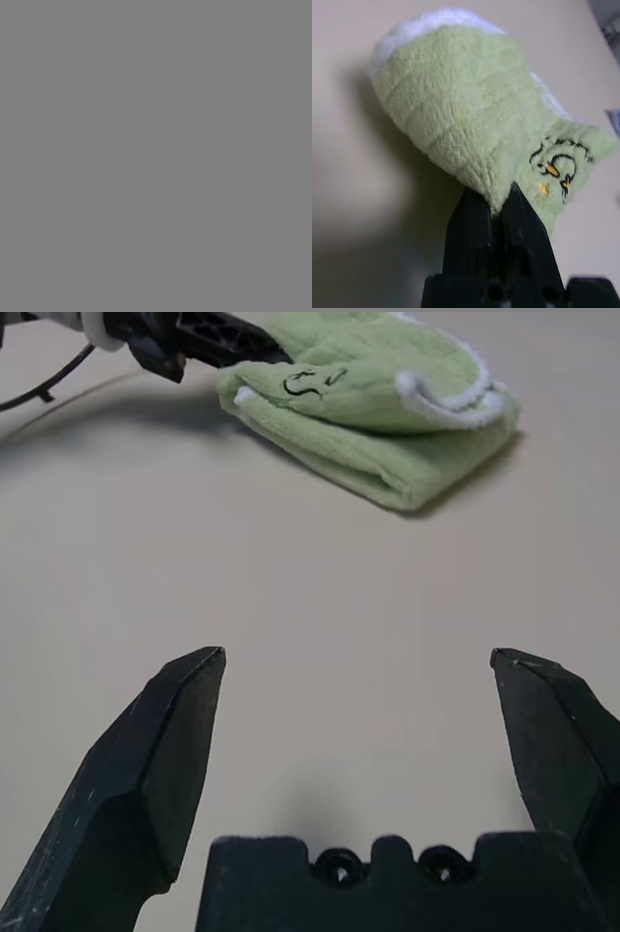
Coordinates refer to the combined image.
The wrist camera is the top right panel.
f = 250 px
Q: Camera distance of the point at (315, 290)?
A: Approximately 9.4 cm
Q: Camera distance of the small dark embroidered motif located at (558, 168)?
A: Approximately 15.4 cm
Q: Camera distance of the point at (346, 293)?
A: Approximately 10.0 cm
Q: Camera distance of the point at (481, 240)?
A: Approximately 7.9 cm
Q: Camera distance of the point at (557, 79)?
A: Approximately 36.1 cm
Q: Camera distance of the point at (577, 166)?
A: Approximately 15.8 cm
